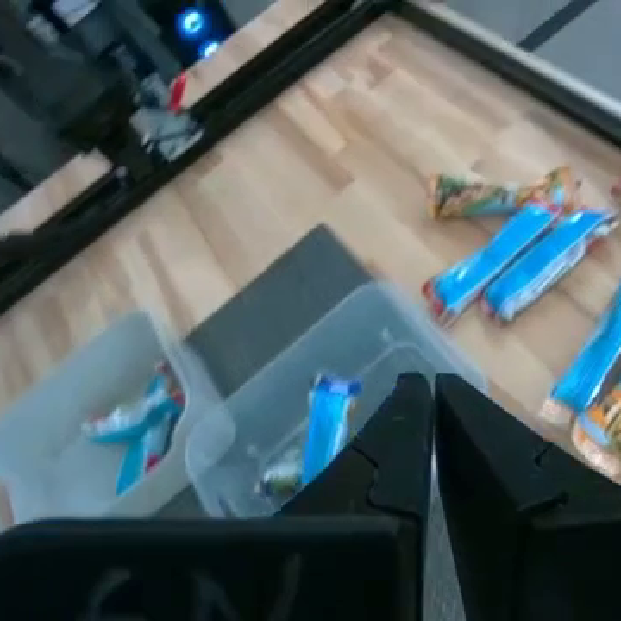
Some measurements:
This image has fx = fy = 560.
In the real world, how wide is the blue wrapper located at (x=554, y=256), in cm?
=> About 3.4 centimeters
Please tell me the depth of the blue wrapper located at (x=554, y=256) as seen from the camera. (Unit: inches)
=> About 17.5 inches
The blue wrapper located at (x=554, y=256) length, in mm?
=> About 119 millimeters
